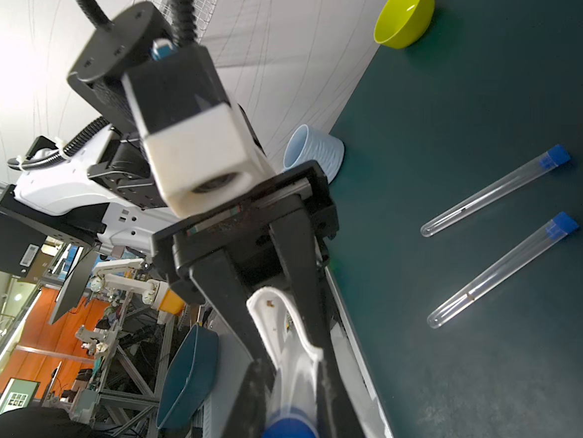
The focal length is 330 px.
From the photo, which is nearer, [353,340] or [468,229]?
[468,229]

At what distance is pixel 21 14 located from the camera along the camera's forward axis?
1.785ft

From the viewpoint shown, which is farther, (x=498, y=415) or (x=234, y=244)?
(x=498, y=415)

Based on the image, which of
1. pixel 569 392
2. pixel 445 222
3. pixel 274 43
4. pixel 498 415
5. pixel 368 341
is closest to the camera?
pixel 569 392

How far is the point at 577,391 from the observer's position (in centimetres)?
25.0

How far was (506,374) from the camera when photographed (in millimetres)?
291

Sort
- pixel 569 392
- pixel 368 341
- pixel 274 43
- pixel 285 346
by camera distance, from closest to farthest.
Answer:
pixel 285 346, pixel 569 392, pixel 368 341, pixel 274 43

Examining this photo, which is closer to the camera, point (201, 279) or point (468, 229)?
point (201, 279)

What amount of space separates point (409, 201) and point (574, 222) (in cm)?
19.0

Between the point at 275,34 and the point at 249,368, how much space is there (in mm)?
663

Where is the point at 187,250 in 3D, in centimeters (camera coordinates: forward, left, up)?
(16.1, 5.0, -1.3)

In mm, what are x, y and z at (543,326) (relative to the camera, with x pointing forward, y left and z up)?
(279, -202, -79)

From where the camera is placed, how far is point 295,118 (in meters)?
0.729

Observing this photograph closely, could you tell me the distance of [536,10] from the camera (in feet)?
1.247

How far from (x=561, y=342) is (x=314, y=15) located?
61.0 centimetres

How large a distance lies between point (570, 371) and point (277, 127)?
0.608 m

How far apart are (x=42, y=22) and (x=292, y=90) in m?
0.470

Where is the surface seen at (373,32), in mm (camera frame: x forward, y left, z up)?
(663, -167, 359)

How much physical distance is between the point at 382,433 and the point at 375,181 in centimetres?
31.2

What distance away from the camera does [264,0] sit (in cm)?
60.6

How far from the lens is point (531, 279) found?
297 mm

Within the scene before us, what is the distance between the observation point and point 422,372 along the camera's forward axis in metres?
0.356

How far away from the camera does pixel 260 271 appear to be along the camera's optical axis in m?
0.167
